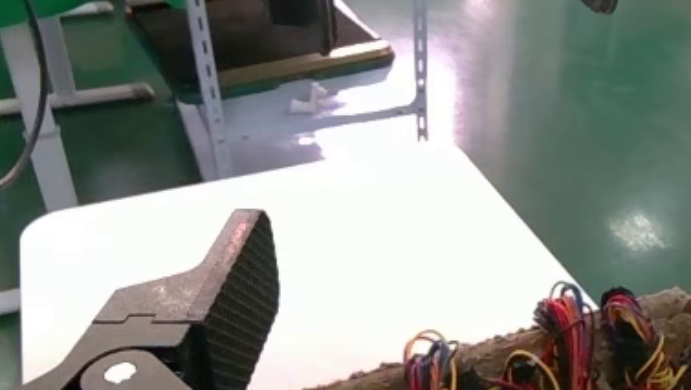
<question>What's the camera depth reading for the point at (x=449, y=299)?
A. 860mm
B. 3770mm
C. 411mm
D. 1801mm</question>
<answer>A. 860mm</answer>
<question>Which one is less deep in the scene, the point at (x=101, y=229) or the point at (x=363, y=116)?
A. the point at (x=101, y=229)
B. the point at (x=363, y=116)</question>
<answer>A. the point at (x=101, y=229)</answer>
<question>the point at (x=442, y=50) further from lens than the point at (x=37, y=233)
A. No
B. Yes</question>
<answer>B. Yes</answer>
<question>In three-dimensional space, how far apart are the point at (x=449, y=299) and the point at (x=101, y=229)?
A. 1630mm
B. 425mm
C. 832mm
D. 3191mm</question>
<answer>B. 425mm</answer>
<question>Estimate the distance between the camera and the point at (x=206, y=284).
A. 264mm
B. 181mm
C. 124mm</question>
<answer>C. 124mm</answer>
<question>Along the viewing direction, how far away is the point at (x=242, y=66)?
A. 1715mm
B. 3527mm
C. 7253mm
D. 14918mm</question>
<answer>A. 1715mm</answer>
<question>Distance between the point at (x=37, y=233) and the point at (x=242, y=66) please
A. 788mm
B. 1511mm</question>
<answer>A. 788mm</answer>
